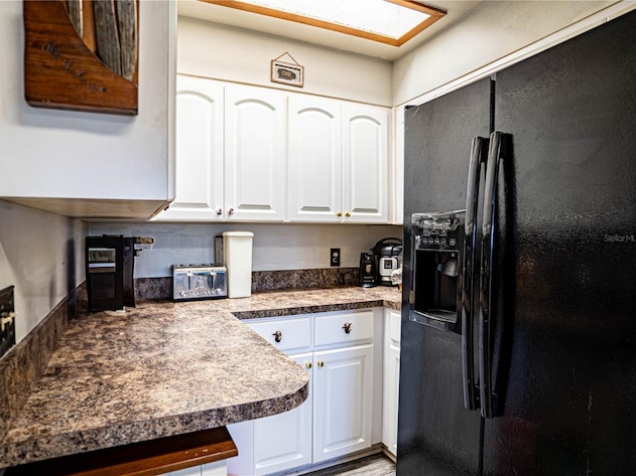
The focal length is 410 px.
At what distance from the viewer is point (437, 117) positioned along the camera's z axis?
150 cm

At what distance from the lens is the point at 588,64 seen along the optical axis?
1.00 m

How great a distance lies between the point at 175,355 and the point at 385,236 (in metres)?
2.09

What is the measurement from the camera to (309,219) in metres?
2.44

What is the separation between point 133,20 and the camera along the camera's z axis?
721mm

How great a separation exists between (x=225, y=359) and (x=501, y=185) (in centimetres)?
92

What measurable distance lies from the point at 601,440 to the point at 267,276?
76.7 inches

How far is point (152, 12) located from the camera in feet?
2.50

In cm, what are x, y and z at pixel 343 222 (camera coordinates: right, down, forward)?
(16, -9, 255)

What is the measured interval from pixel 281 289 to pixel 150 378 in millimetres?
1676

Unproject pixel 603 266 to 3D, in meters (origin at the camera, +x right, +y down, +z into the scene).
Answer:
(0.66, 0.07, 0.95)

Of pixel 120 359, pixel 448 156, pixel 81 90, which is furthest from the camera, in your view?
pixel 448 156

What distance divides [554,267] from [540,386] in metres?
0.32

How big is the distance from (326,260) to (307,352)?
33.6 inches

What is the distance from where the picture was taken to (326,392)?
2123 millimetres

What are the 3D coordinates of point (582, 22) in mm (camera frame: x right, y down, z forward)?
(1043, -852, 1614)

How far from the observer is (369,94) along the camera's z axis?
2677 mm

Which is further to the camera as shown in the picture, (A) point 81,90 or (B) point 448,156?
(B) point 448,156

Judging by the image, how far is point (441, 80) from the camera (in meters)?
2.35

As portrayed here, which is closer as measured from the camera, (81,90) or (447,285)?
(81,90)

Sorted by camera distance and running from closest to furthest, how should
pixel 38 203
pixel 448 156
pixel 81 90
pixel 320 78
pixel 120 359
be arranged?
pixel 81 90, pixel 38 203, pixel 120 359, pixel 448 156, pixel 320 78

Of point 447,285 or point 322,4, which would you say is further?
point 322,4

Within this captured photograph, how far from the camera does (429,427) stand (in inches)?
59.7
